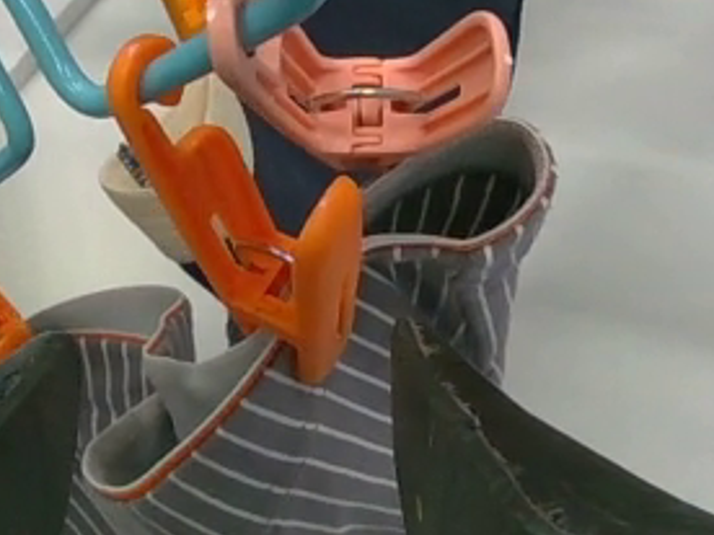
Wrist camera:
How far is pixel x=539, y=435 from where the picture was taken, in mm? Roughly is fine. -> 103
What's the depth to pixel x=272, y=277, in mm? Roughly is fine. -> 151
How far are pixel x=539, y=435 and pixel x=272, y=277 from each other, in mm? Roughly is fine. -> 58
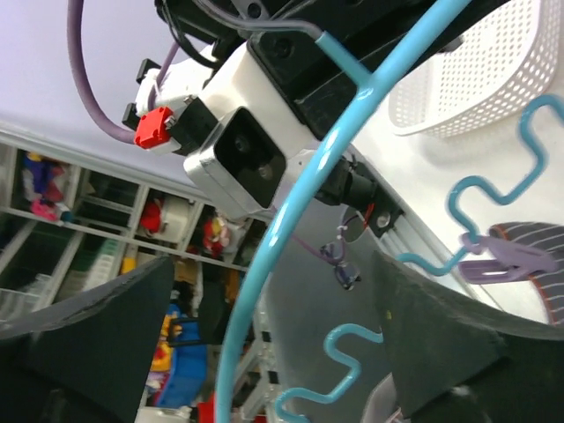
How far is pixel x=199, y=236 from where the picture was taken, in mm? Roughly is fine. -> 2546
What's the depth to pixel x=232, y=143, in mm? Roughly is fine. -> 158
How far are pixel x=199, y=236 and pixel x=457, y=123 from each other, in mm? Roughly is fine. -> 2257
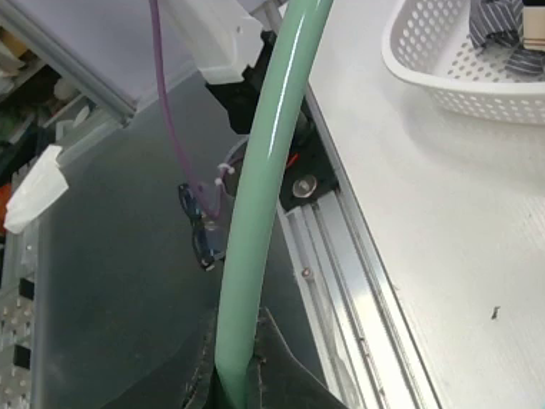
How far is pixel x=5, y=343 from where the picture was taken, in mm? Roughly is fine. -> 805
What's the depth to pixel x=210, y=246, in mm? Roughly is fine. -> 668
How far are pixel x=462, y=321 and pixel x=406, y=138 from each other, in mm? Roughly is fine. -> 213
